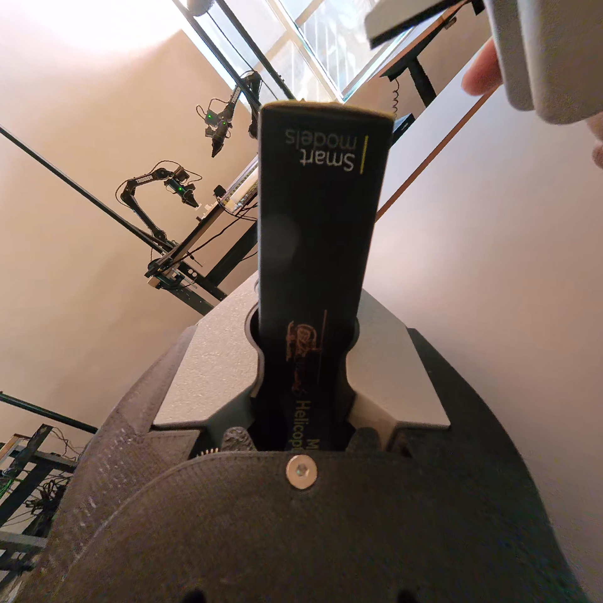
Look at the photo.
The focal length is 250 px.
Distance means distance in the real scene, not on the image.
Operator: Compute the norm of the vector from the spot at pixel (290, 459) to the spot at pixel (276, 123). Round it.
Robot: Somewhere around 8 cm.
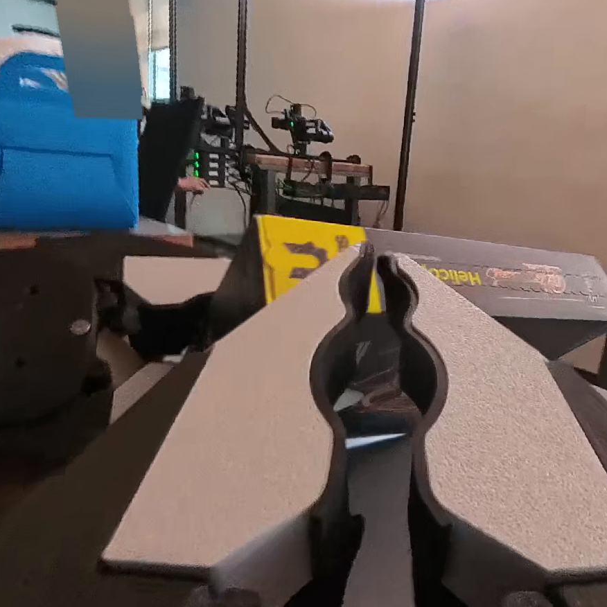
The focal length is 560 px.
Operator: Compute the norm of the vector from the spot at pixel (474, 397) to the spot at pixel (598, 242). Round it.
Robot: Somewhere around 278 cm.
